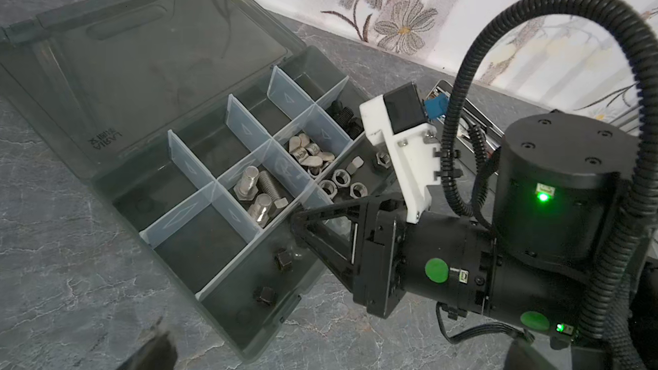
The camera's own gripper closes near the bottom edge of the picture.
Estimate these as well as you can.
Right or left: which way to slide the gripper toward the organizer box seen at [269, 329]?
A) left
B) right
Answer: A
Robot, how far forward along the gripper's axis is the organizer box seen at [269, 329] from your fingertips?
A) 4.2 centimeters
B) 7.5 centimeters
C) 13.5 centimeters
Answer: C
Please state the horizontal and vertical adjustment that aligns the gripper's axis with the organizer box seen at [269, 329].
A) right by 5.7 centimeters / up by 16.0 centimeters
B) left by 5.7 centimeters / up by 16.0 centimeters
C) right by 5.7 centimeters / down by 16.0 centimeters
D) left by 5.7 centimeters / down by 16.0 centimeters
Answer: D
